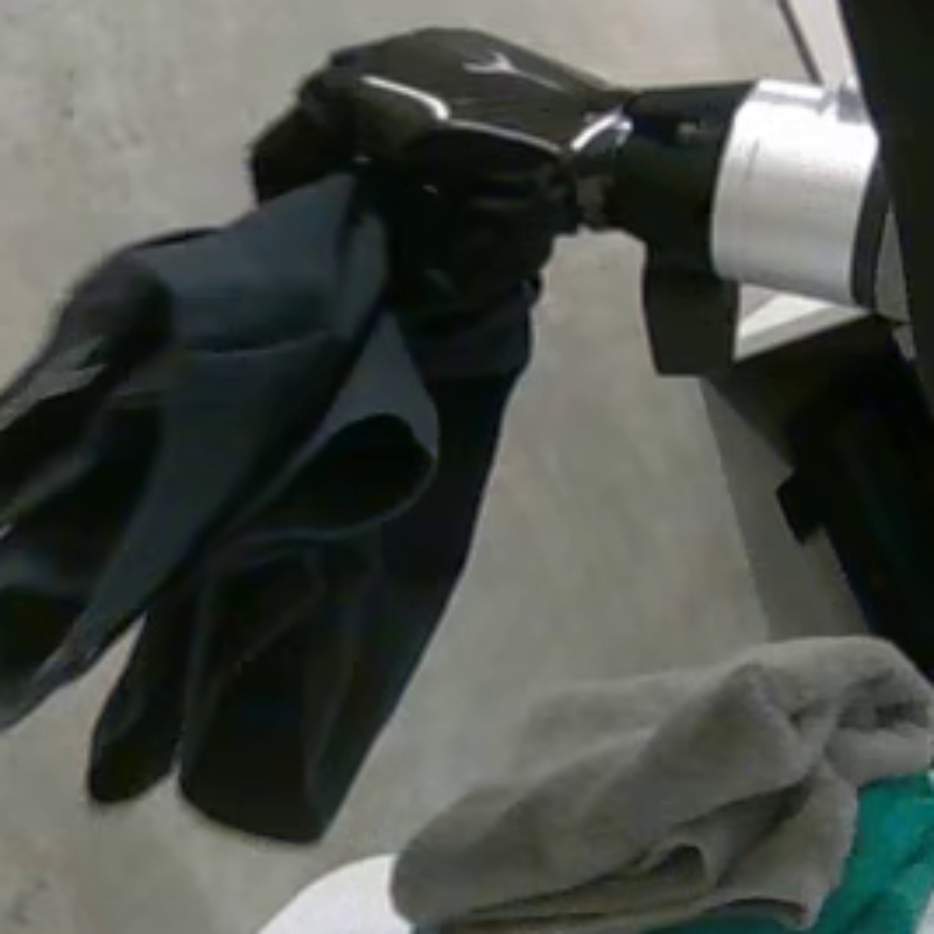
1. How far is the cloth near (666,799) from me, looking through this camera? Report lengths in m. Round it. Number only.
0.55
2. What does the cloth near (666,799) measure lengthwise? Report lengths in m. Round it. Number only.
0.22
